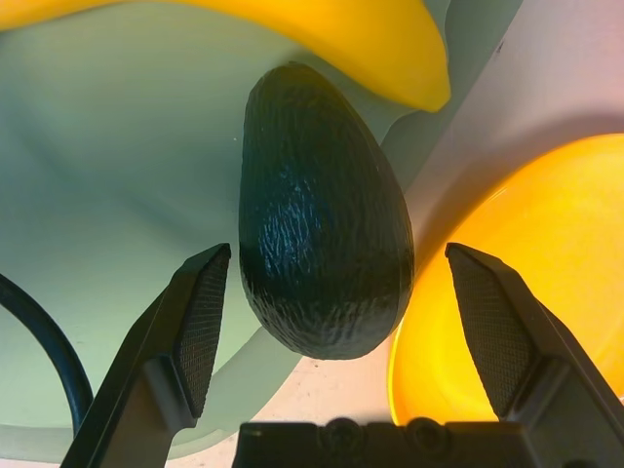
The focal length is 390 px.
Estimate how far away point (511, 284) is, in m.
0.10
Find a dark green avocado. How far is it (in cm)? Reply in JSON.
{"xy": [326, 228], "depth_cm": 9.8}
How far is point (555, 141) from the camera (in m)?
0.17
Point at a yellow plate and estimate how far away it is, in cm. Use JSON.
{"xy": [551, 221], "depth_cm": 17.9}
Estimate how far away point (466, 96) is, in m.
0.15
